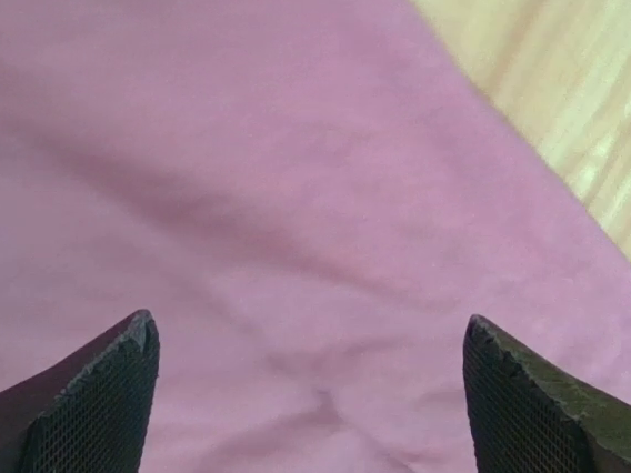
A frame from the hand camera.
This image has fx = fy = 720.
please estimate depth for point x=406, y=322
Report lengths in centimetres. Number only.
28.3
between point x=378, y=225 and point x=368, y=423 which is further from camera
point x=368, y=423
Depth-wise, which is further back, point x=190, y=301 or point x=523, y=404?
point x=190, y=301
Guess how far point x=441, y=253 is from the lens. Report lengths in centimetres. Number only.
27.2
